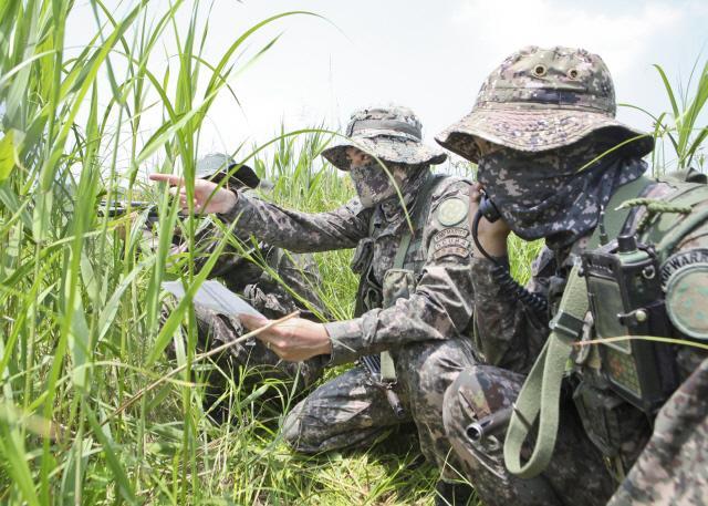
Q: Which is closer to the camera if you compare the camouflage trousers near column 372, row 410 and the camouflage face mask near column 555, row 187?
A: The camouflage face mask.
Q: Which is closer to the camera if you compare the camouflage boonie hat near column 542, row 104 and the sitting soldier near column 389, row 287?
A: The camouflage boonie hat.
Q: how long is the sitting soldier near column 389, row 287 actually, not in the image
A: ~96.6 centimetres.
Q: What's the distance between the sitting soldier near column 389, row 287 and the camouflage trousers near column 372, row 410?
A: ~30.4 centimetres.
